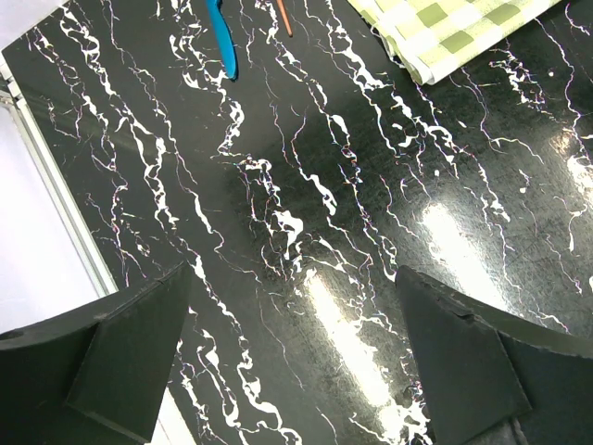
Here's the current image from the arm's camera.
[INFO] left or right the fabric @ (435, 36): right
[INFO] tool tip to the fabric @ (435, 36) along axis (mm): 318
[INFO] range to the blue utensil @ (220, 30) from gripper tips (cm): 40.2
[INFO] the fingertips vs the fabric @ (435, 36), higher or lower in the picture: lower
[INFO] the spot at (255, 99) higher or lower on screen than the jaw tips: higher
